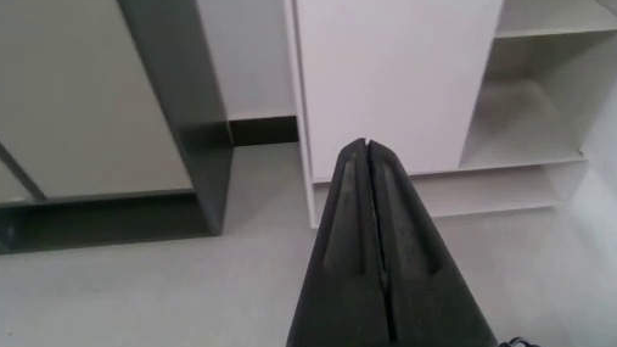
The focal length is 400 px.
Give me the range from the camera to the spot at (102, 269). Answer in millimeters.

Around 650 millimeters.

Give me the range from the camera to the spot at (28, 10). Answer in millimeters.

Around 408 millimeters.

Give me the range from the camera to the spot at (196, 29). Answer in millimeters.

Around 634 millimeters.

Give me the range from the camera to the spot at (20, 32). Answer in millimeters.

Around 423 millimeters.

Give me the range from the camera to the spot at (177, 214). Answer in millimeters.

Around 663 millimeters.

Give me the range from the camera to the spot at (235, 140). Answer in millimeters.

Around 815 millimeters.

